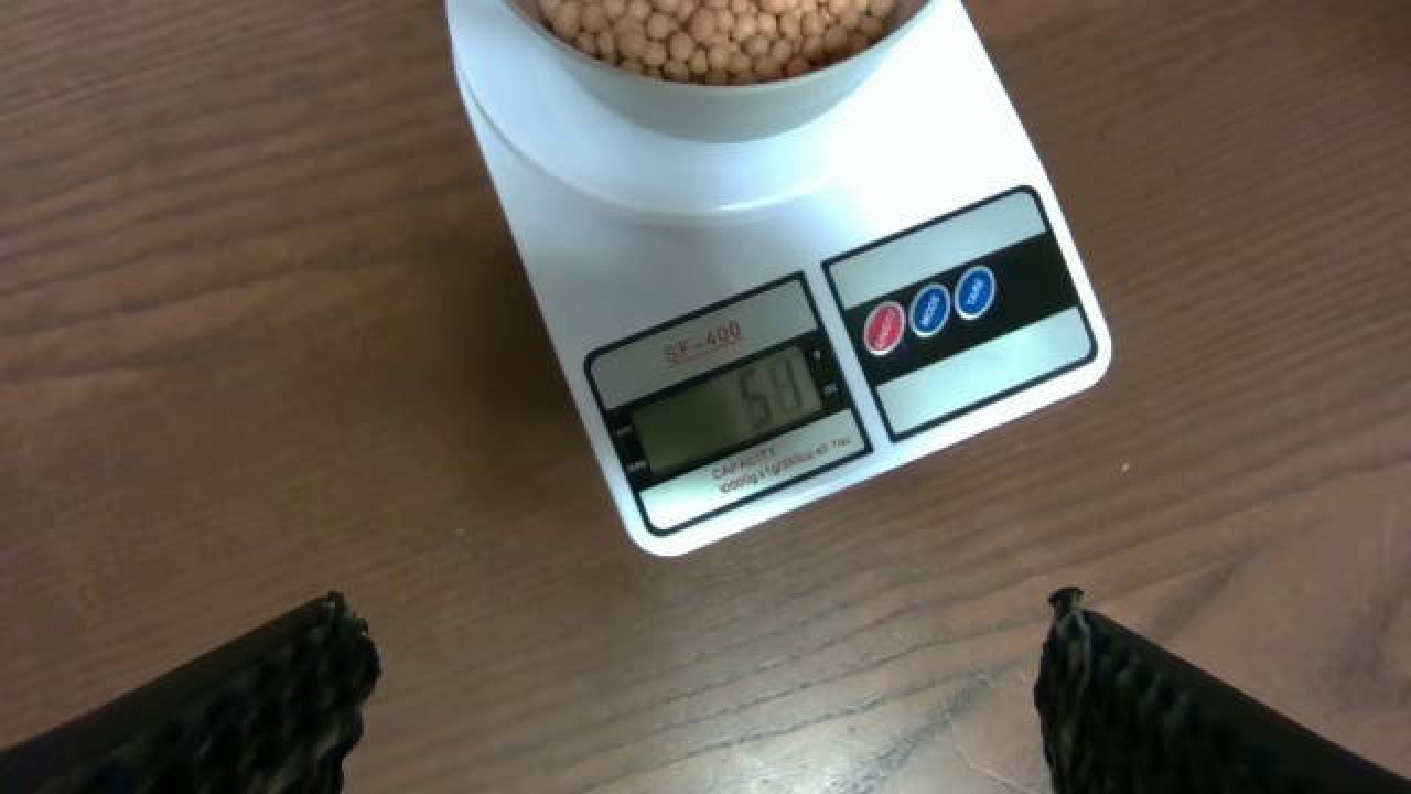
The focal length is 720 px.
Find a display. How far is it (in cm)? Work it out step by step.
Location: (757, 398)
Endpoints: (643, 445), (810, 376)
Span in the image = √((810 − 643)² + (445 − 376)²) = 181 px
Real span ≈ 5.1 cm
Distance from the camera = focal length × real span ÷ span in the image = 720 × 5.1 ÷ 181 = 20.3 cm
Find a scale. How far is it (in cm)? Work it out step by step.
Location: (816, 296)
Endpoints: (535, 289), (1008, 102)
Span in the image = √((1008 − 535)² + (289 − 102)²) = 509 px
Real span ≈ 15.0 cm
Distance from the camera = focal length × real span ÷ span in the image = 720 × 15.0 ÷ 509 = 21.2 cm
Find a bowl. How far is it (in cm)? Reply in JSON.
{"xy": [717, 113], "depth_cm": 17.1}
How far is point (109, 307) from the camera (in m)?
0.22
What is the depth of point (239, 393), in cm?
21.7
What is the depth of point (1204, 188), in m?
0.23
